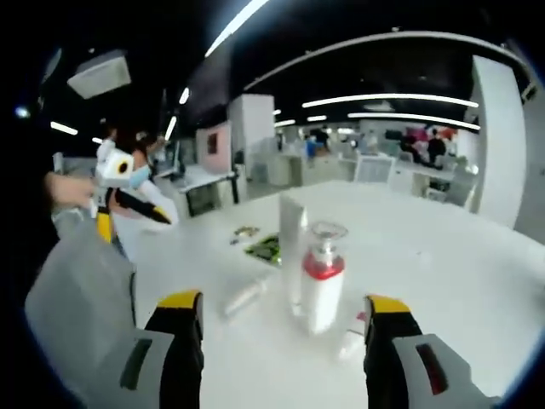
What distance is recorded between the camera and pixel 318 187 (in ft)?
3.294

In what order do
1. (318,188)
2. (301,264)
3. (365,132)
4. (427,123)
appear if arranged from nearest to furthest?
1. (301,264)
2. (318,188)
3. (427,123)
4. (365,132)

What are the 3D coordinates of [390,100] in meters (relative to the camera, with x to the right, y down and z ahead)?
(2.536, -2.686, 3.107)

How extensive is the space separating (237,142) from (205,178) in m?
4.066

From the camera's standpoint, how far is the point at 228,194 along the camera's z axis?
2089mm

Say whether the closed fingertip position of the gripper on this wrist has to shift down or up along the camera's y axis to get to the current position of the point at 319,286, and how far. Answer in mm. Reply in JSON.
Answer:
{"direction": "down", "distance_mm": 22}

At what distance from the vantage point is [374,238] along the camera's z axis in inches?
17.89

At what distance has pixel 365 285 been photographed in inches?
11.70

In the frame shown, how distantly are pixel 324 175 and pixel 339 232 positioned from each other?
277.6cm

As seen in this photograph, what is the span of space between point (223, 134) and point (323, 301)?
820mm

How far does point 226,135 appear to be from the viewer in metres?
0.752

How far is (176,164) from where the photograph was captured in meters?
1.289

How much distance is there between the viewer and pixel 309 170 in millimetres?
3005

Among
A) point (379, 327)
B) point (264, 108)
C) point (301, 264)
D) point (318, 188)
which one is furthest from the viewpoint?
point (264, 108)

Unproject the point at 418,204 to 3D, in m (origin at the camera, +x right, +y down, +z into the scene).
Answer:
(0.638, -0.044, 0.681)

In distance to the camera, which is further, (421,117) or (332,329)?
(421,117)

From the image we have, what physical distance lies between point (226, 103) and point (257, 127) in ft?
13.488

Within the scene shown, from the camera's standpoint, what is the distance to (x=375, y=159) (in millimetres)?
1558

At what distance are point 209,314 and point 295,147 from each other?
3.437 meters

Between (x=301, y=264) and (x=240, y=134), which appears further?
(x=240, y=134)

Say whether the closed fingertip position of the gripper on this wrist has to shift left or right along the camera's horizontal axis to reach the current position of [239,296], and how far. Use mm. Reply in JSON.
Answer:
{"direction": "left", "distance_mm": 83}

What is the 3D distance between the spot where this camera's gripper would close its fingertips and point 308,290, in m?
0.071

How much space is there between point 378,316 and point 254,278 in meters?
0.302

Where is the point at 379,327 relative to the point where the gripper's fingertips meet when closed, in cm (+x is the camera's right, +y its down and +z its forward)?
(3.5, 0.0, -6.2)

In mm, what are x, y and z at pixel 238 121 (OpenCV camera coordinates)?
(-1140, -2356, 4112)

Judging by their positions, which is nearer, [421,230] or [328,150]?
[421,230]

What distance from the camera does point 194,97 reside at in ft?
2.551
